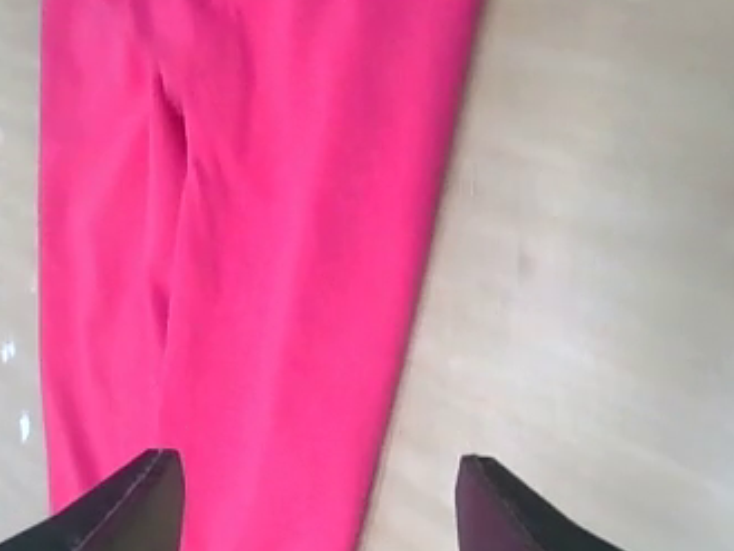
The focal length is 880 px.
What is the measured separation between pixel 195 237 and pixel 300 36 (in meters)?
0.078

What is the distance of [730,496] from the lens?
8.10 inches

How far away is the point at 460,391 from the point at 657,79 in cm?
10.1

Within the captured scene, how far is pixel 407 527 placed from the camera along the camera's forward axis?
280 mm

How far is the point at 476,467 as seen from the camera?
0.438 ft

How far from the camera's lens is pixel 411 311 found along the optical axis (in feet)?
0.850

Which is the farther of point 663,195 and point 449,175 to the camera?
point 449,175

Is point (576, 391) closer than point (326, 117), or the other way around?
point (576, 391)

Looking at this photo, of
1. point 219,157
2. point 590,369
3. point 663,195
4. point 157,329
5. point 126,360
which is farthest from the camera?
point 126,360

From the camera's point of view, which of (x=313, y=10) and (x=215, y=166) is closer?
(x=313, y=10)

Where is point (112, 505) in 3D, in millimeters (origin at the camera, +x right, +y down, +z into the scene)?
(-33, 29, 108)

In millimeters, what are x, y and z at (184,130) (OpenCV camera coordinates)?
(-60, -47, 287)

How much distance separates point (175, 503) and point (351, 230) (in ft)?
0.447

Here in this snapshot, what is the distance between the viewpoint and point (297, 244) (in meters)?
0.268

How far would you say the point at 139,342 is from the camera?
34.9 centimetres

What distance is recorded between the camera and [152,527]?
0.118 meters

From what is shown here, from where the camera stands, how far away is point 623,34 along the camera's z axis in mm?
204

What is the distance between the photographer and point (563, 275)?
0.225 metres

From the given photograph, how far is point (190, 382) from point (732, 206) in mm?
203

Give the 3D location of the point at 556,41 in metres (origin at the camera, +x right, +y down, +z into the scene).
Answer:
(0.045, -0.055, 0.214)

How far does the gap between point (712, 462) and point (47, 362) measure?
1.011ft

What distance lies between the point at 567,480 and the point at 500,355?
0.038 meters

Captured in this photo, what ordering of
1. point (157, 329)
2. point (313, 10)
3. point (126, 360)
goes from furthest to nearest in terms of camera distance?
point (126, 360) → point (157, 329) → point (313, 10)
